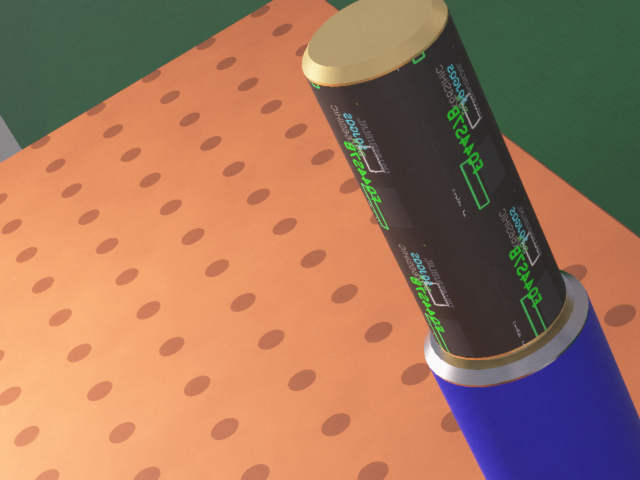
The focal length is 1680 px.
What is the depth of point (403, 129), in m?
0.555
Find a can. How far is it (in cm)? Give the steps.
Location: (436, 174)
Edge pixels: (371, 209), (505, 143)
Span in pixels = √((505 − 371)² + (209 − 143)²) = 149 px
True span ≈ 5.2 cm
Depth = focal length × true span ÷ span in pixels = 1680 × 5.2 ÷ 149 = 58.6 cm
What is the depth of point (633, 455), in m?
0.651
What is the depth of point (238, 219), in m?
1.261
